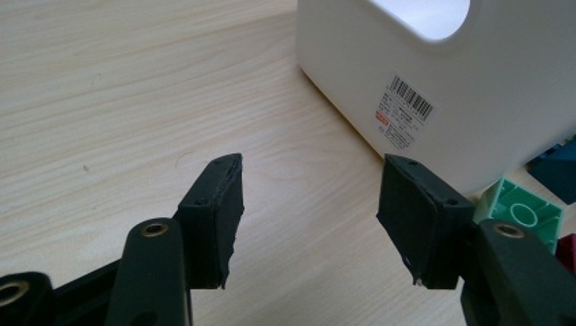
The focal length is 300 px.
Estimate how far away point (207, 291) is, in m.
0.140
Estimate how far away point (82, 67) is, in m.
0.225
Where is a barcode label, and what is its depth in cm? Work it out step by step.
Position in the image: (401, 87)
Opposite edges: (392, 82), (428, 114)
Size in the image = √((428 − 392)² + (114 − 82)²) = 48 px
True size ≈ 2.3 cm
Distance = focal length × true size ÷ size in the image = 300 × 2.3 ÷ 48 = 14.4 cm
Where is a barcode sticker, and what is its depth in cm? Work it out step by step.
Position in the image: (405, 112)
Opposite edges: (381, 100), (421, 129)
Size in the image = √((421 − 381)² + (129 − 100)²) = 49 px
True size ≈ 2.6 cm
Distance = focal length × true size ÷ size in the image = 300 × 2.6 ÷ 49 = 15.9 cm
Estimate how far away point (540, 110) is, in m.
0.107
